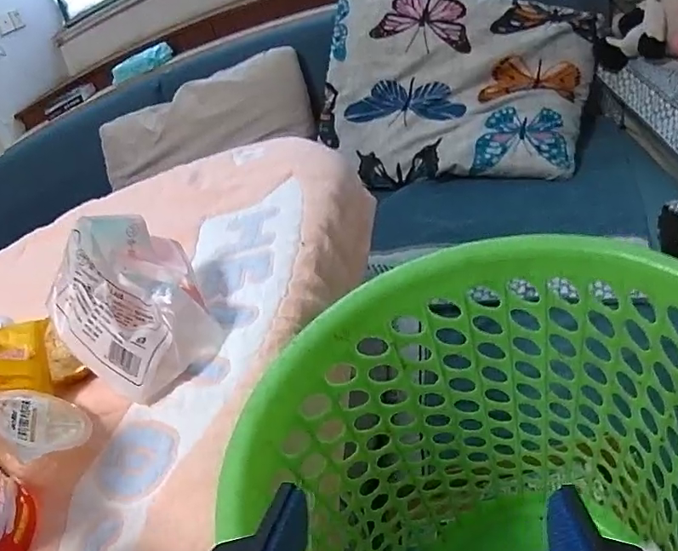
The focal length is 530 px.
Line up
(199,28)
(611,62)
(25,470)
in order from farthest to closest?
(199,28) > (611,62) > (25,470)

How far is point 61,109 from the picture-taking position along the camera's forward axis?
152.1cm

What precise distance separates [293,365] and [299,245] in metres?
0.151

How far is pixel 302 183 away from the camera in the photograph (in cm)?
46.8

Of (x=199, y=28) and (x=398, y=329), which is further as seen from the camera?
(x=199, y=28)

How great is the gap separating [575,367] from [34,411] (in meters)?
0.332

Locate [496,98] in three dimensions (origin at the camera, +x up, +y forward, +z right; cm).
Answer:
(37.6, 101.1, 30.9)

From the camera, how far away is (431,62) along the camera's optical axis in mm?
1043

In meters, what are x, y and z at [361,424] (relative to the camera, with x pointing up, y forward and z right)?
(-0.082, 0.283, 0.011)

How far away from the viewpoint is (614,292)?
25.7cm

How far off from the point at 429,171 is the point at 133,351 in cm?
84.9

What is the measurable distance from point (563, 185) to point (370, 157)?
39.9cm

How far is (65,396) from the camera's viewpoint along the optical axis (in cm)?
32.5

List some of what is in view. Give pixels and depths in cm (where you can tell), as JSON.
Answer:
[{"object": "jelly cup", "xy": [36, 422], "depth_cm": 26.2}, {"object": "clear plastic bag", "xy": [125, 307]}]

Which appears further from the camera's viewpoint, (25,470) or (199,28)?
(199,28)

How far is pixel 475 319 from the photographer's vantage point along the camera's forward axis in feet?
0.990

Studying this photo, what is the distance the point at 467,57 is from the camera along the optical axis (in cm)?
102.8

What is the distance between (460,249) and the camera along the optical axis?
0.284 metres
